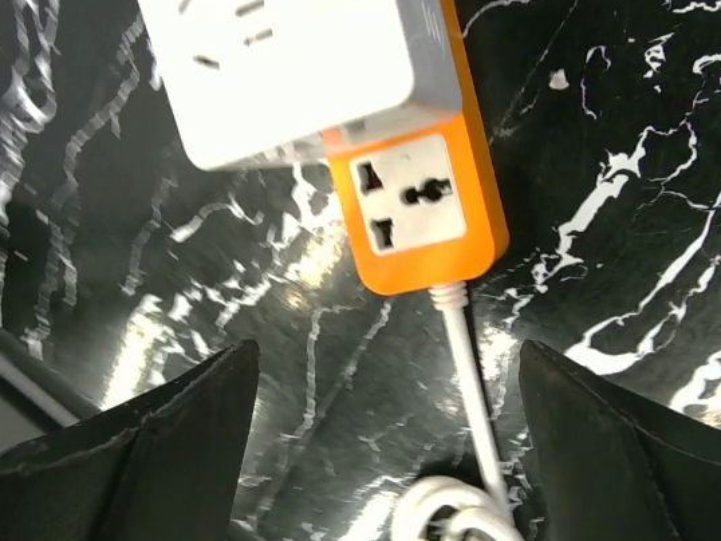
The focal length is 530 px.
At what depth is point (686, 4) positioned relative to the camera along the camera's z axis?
0.157m

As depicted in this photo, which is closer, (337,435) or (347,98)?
(347,98)

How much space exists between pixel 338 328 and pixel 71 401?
189 millimetres

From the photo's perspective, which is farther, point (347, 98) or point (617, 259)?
point (617, 259)

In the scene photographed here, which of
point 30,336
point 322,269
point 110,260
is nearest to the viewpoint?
point 322,269

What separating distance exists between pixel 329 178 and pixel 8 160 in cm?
18.4

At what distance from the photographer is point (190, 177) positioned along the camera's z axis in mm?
242

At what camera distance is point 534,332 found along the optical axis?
0.196 m

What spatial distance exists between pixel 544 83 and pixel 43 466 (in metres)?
0.175

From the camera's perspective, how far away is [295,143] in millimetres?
126

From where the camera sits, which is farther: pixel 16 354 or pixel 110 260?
pixel 16 354

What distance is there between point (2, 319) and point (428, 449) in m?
0.258

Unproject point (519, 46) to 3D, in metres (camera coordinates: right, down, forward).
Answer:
(0.055, -0.077, 0.178)

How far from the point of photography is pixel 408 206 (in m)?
0.175

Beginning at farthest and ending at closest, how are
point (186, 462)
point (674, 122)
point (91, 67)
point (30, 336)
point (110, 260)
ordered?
point (30, 336) > point (110, 260) > point (91, 67) > point (674, 122) > point (186, 462)

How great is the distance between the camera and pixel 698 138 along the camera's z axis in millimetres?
163

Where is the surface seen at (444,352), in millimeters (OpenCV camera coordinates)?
(34, 34, 212)

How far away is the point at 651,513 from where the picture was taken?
7.1cm

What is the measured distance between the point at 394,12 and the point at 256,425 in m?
0.206

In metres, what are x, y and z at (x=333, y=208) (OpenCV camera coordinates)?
(-0.011, -0.025, 0.218)

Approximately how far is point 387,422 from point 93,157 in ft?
0.620

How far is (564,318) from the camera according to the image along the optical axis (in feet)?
0.624

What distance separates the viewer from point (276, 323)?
240 mm
